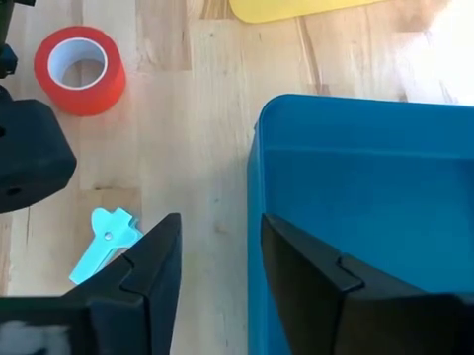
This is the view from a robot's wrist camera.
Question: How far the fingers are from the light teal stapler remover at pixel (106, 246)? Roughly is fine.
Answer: About 12 cm.

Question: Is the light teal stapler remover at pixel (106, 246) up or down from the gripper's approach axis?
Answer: Down.

